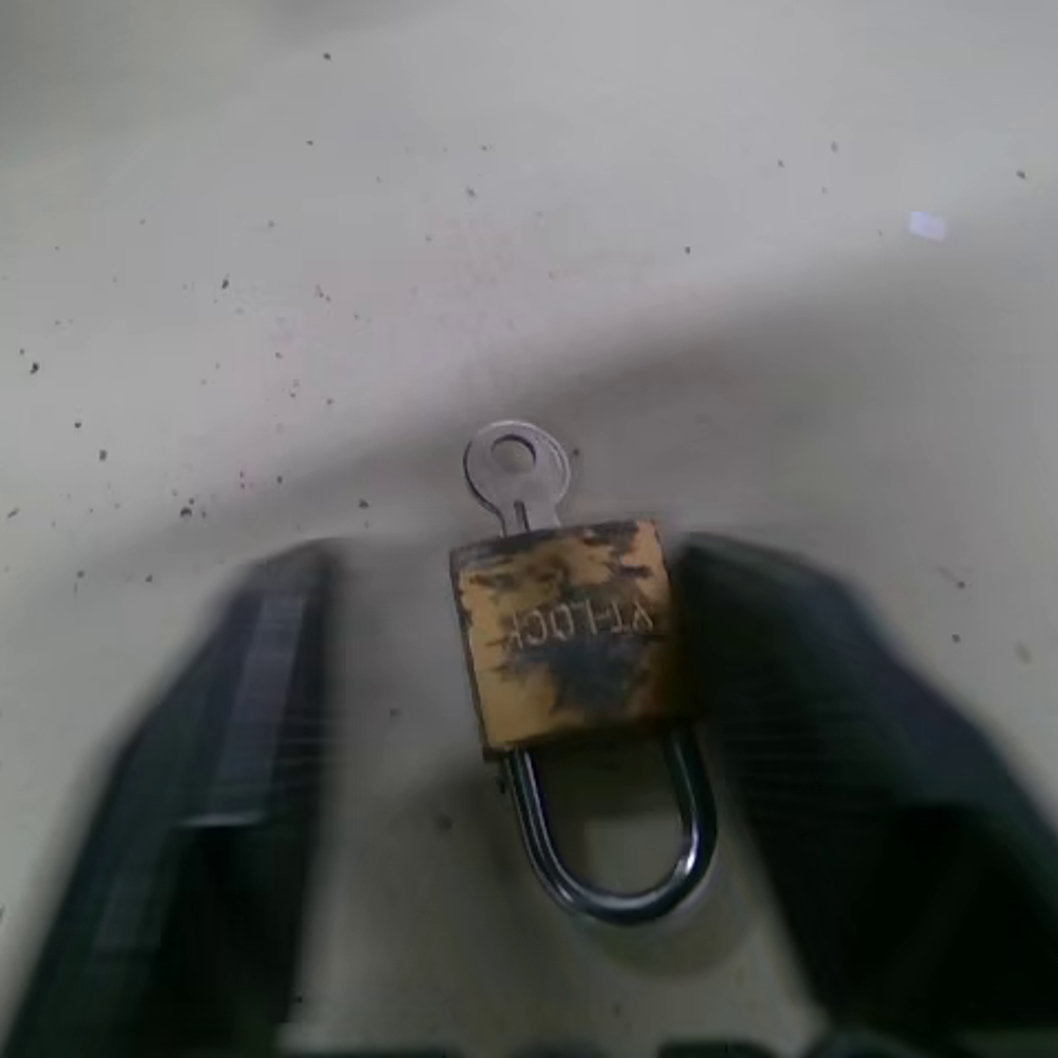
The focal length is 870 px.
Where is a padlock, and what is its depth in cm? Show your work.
Location: (563, 607)
Endpoints: (529, 423), (627, 922)
Apparent size = √((627 − 529)² + (922 − 423)²) = 509 px
Real size ≈ 5.8 cm
Distance = focal length × real size ÷ apparent size = 870 × 5.8 ÷ 509 = 9.9 cm
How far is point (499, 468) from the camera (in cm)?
10.8
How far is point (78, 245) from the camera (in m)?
0.122
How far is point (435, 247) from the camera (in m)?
0.121
